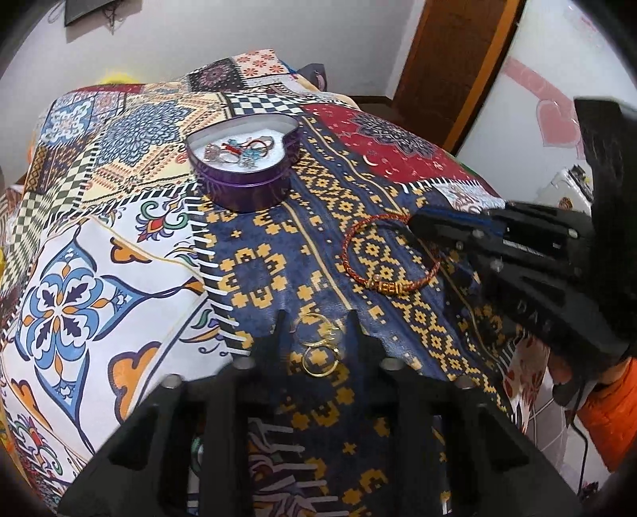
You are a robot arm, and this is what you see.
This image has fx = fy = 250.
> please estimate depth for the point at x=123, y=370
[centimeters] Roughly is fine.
7 centimeters
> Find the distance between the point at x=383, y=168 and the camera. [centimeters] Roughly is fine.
21 centimeters
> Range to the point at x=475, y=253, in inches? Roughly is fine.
4 inches
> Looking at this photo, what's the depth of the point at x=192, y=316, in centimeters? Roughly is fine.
11 centimeters
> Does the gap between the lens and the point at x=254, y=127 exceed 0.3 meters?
No
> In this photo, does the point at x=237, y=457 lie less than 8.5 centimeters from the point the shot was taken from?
Yes
